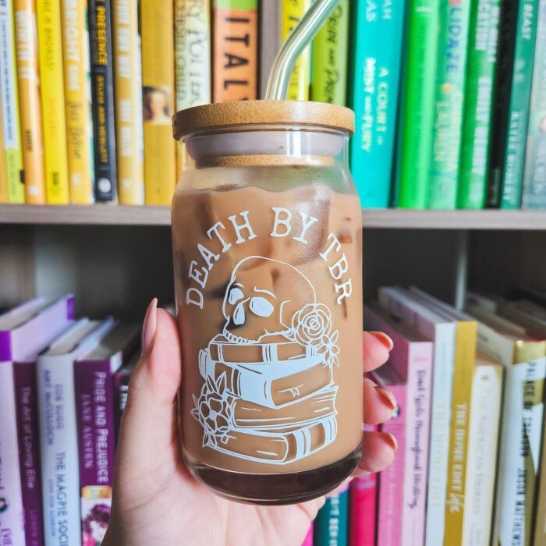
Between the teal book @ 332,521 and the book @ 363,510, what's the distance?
2.0 cm
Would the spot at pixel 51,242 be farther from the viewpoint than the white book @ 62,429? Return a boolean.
true
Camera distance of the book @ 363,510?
50.3 cm
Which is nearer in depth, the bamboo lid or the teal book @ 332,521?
the bamboo lid
